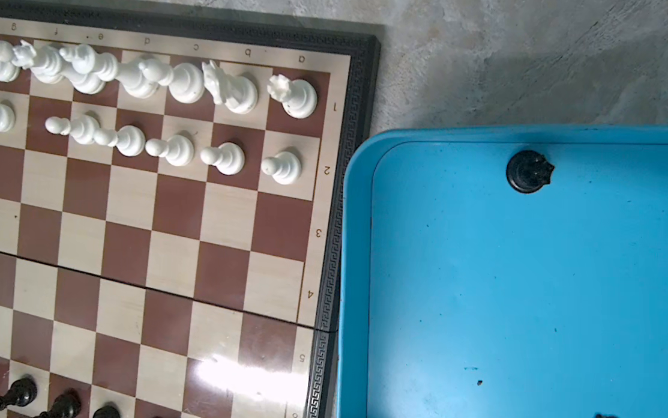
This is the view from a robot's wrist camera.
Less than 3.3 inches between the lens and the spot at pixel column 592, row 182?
No
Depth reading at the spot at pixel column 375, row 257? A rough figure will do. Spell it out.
Nine inches
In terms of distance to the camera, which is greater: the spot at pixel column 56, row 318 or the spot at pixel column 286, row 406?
The spot at pixel column 56, row 318
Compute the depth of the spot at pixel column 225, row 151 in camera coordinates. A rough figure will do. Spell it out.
Nine inches
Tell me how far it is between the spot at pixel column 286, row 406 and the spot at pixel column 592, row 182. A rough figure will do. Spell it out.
Eight inches
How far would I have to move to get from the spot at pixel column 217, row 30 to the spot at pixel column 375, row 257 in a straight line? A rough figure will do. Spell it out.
Six inches
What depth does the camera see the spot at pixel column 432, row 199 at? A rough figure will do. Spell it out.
Eight inches
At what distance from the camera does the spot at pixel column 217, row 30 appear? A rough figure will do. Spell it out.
Nine inches
